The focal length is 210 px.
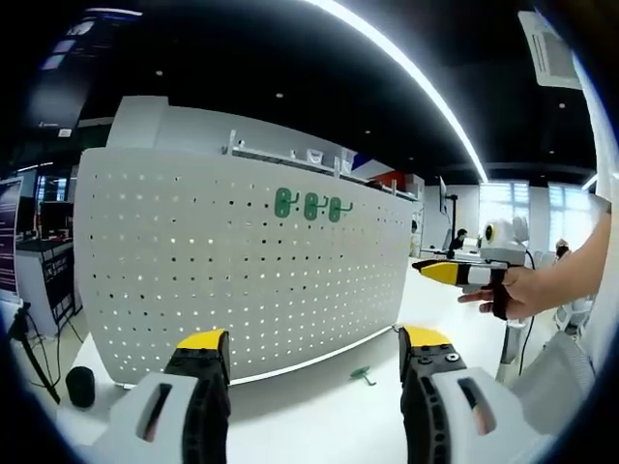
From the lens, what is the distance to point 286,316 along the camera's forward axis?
32.5 cm

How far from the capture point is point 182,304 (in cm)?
22.7

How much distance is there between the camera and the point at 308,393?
0.276 meters

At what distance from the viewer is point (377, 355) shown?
1.309 feet

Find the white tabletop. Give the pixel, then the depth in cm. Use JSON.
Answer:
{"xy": [363, 375], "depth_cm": 32.8}

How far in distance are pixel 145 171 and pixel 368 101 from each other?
2945mm

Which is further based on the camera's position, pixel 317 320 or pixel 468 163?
pixel 468 163

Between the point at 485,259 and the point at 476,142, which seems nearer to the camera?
the point at 485,259

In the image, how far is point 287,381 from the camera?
30.6 centimetres

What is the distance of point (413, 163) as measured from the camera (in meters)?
4.076

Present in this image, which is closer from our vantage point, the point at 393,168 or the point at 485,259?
the point at 485,259

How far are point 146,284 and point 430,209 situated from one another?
573.6cm

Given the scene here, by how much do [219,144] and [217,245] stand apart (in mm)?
2734

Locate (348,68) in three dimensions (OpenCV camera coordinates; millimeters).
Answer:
(417, -1919, 1728)

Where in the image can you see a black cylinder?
(80, 386)

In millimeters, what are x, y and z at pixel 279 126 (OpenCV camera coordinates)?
(-523, -1733, 2871)

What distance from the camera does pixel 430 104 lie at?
2.120 m

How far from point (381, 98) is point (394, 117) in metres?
0.517

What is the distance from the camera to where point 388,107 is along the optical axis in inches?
94.17

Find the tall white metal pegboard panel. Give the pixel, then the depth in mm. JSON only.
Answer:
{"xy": [242, 261], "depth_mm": 274}
